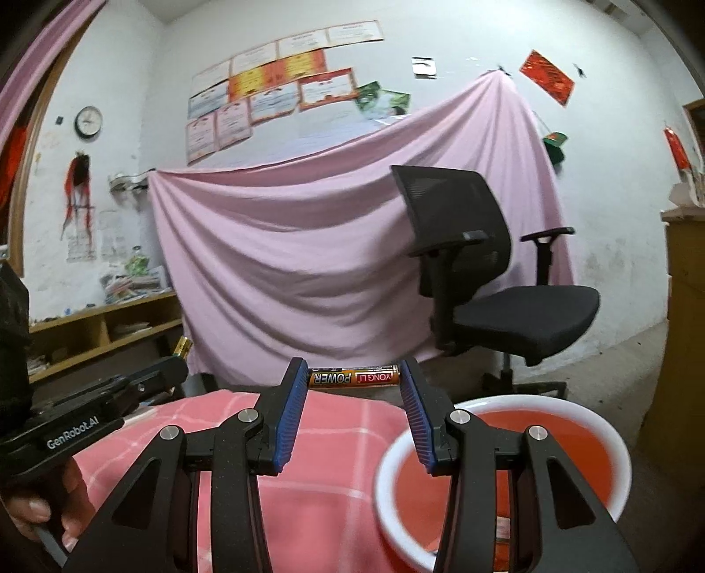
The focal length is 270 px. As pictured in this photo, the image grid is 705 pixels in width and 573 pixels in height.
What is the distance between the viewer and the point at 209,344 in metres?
1.077

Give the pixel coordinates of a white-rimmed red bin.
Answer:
(615, 437)

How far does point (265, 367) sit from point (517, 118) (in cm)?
161.0

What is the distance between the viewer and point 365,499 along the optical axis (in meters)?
0.193

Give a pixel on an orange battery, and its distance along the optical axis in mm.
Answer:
(354,378), 116 mm

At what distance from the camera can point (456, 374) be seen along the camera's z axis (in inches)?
44.13

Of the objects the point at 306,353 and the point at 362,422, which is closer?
the point at 362,422

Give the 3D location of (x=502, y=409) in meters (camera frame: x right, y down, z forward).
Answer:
(0.211, 0.159, 0.306)

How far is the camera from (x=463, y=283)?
896 mm

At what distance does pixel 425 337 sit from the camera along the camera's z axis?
1049 millimetres

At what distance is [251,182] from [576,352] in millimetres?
1809

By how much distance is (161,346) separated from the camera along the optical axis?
124.7cm

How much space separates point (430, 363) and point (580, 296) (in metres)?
0.708

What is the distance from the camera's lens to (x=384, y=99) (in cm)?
99.0

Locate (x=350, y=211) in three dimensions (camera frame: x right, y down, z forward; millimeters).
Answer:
(4, -330, 1044)

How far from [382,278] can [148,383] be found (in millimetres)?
960

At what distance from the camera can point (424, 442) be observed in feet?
0.242

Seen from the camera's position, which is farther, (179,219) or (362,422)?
(179,219)

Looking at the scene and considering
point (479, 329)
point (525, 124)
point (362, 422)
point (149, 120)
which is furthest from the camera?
point (149, 120)
